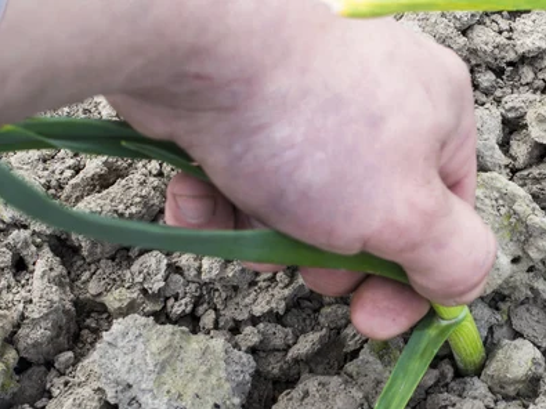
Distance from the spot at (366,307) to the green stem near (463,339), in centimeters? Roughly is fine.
6 centimeters
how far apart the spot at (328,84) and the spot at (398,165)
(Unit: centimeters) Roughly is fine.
4 centimeters
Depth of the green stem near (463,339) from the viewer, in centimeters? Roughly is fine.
55 centimeters
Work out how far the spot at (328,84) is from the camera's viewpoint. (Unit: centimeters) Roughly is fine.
44 centimeters
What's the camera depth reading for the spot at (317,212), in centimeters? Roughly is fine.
44 centimeters
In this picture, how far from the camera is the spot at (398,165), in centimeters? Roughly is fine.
45 centimeters
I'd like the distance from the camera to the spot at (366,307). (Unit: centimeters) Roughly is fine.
51 centimeters
